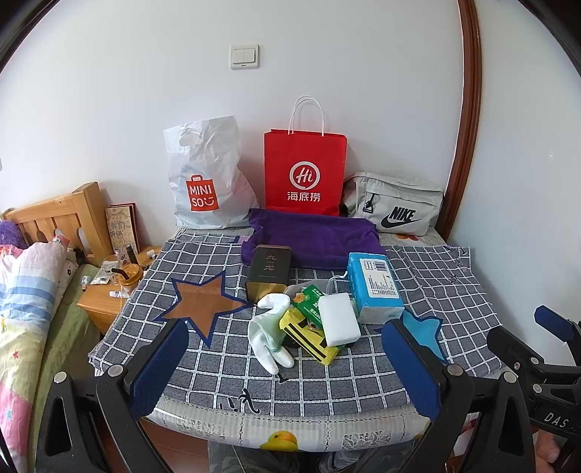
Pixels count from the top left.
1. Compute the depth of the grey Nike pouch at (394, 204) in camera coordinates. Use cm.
67.0
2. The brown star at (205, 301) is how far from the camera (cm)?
43.7
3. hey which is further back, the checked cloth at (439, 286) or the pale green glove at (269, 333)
checked cloth
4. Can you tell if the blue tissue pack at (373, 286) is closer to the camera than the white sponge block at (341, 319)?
no
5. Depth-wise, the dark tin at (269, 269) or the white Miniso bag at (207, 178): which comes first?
dark tin
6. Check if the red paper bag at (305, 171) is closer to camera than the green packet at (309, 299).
no
